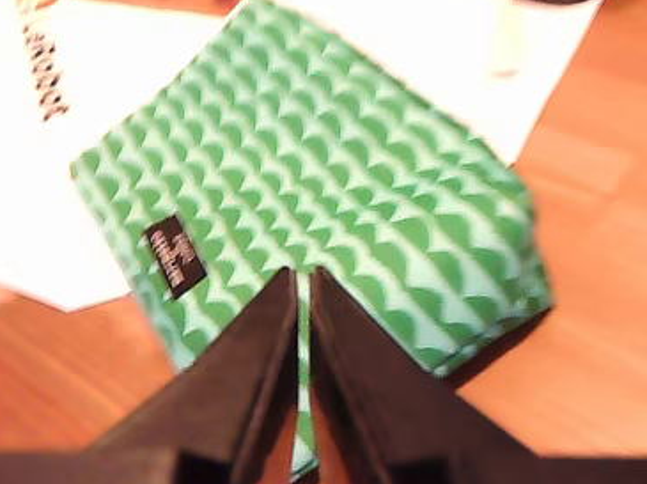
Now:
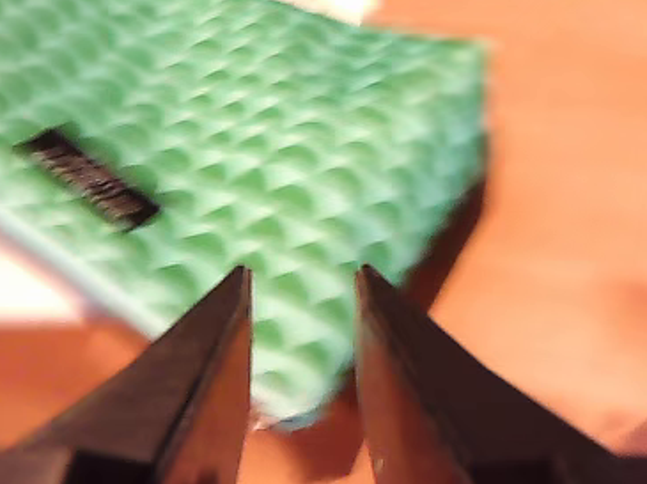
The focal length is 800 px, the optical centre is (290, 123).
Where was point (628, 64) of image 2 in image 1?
out of view
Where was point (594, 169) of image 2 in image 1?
out of view
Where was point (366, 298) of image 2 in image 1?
on the gripper
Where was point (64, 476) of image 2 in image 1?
on the gripper
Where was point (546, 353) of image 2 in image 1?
out of view
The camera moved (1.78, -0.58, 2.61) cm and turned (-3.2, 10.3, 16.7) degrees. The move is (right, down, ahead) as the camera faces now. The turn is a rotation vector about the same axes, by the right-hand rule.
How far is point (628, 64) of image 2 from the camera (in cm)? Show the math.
Match in image 1: out of view, so can't triangulate
Depth ≈ 32.5 cm
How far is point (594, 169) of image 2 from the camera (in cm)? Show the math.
Match in image 1: out of view, so can't triangulate
Depth ≈ 30.2 cm
